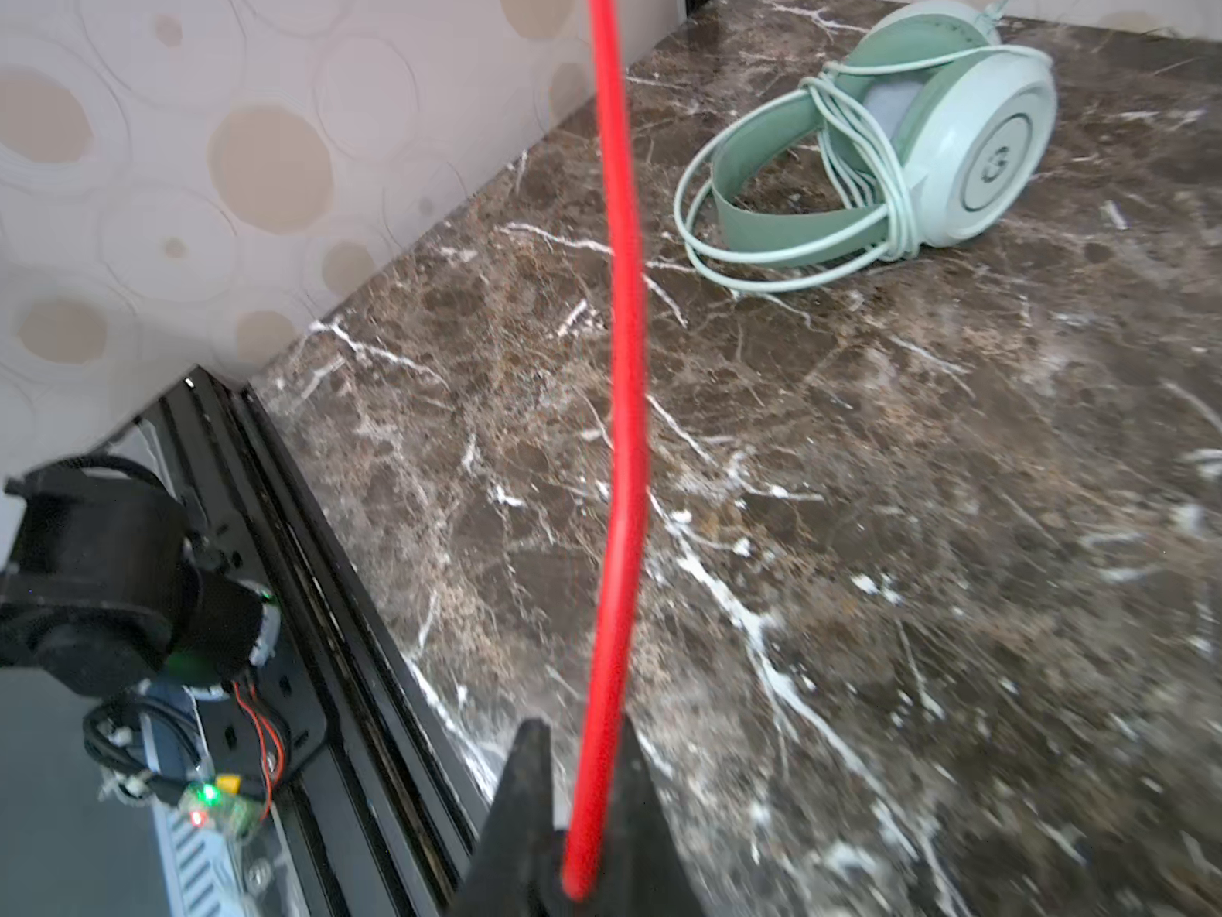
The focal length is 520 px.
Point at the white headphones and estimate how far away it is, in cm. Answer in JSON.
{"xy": [930, 118], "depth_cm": 30.2}
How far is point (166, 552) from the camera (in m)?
0.269
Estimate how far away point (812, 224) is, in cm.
33.3
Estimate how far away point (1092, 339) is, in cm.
30.4
